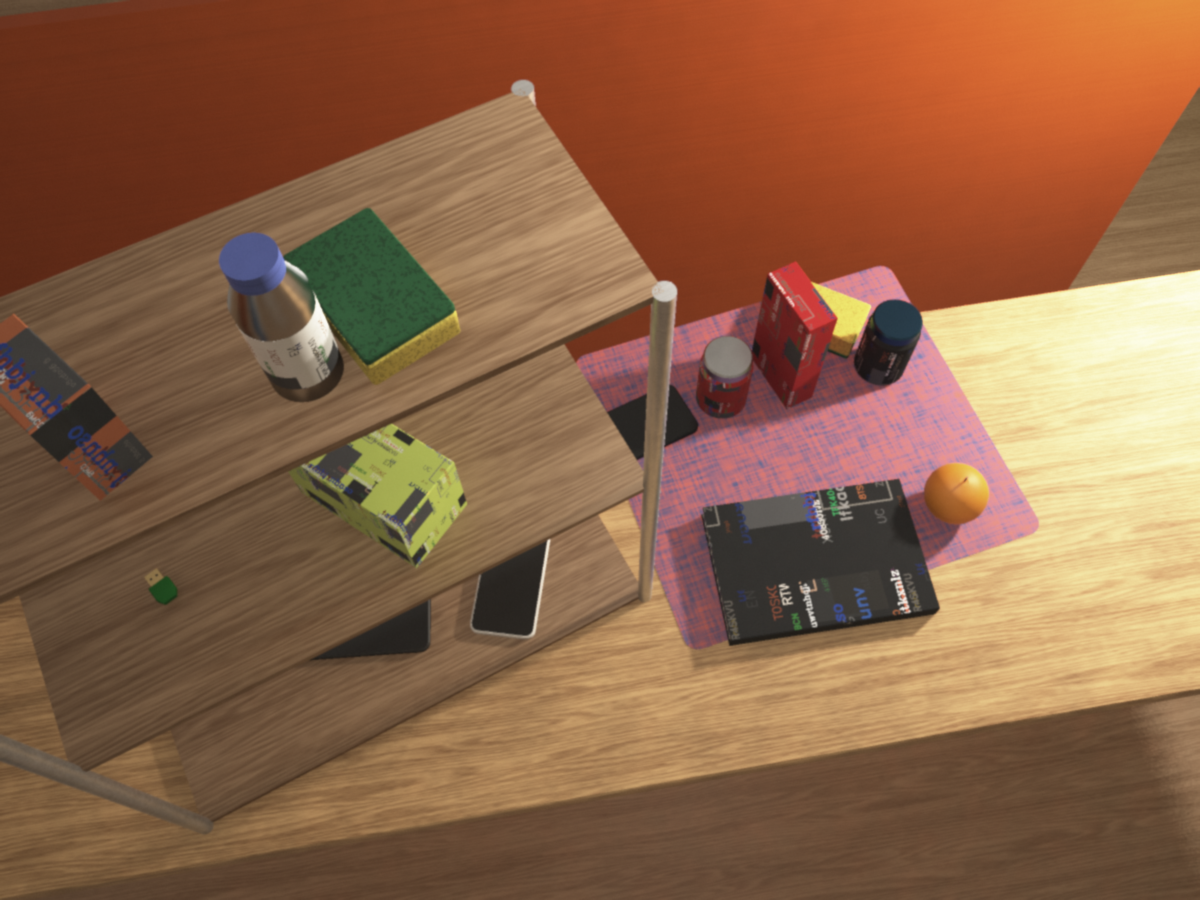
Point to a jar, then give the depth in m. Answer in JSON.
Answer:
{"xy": [724, 377], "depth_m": 1.166}

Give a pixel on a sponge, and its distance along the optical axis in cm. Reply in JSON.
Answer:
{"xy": [375, 295], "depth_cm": 61.2}

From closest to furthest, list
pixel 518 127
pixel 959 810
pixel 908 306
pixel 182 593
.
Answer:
1. pixel 518 127
2. pixel 182 593
3. pixel 908 306
4. pixel 959 810

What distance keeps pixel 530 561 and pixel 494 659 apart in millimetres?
114

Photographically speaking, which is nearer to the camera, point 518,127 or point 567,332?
point 567,332

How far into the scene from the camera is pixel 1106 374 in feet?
4.168

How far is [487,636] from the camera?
1125mm

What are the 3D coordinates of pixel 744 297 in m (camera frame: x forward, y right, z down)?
(1.794, 0.249, -0.263)

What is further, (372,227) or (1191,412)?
(1191,412)

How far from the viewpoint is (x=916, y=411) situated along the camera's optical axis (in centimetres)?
125.1

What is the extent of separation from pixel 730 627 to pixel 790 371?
11.90 inches

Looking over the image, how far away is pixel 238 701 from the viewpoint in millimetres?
1097

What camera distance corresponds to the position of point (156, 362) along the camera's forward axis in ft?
2.059

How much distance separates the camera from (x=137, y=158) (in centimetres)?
130.0

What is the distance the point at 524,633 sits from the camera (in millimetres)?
1118

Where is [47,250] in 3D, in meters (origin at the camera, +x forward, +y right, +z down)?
(1.416, -0.751, -0.271)

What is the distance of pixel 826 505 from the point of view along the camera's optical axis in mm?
1174

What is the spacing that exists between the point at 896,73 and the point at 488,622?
2.945 feet

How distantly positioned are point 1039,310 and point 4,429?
115.8 cm
